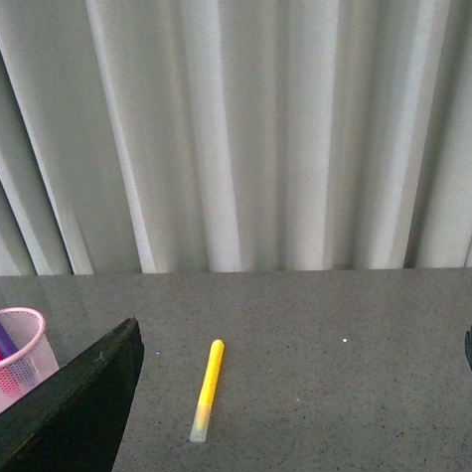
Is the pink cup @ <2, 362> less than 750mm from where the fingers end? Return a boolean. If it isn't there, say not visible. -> true
